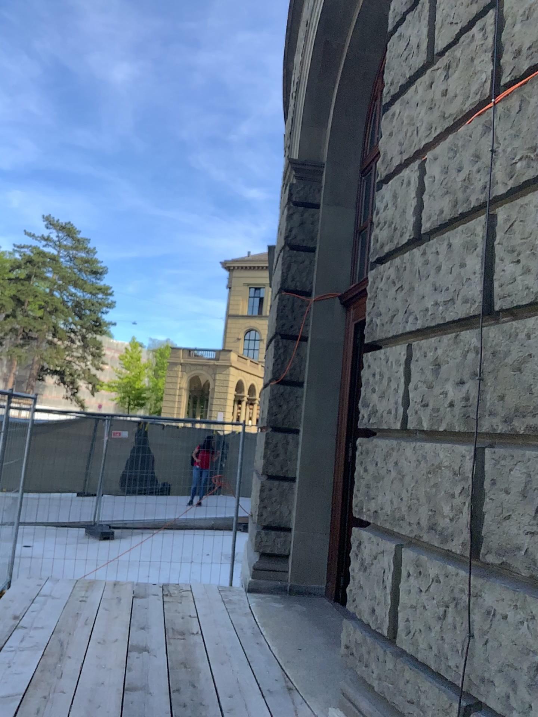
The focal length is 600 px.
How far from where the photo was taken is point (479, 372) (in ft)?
8.28

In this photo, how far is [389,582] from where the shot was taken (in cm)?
296

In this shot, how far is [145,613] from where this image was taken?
4.97m

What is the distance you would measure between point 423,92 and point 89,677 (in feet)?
13.0

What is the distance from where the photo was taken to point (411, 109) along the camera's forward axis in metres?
3.41

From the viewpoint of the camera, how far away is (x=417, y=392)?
2.96 metres

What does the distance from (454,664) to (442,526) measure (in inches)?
21.1

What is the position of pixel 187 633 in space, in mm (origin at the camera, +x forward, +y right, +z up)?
(4590, -613, -2158)

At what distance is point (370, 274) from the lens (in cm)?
360

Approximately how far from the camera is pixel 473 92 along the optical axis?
2.87 m

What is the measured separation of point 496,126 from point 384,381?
1.38 meters

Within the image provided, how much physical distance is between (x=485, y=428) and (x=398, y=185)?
1.64 m

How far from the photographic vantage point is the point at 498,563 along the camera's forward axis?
2.27m

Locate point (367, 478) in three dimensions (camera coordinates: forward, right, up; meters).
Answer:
(3.35, 0.55, -0.72)

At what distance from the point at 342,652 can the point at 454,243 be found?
230 centimetres

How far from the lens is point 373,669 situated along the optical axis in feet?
9.82

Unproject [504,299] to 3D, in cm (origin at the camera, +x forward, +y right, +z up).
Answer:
(244, 96, 21)
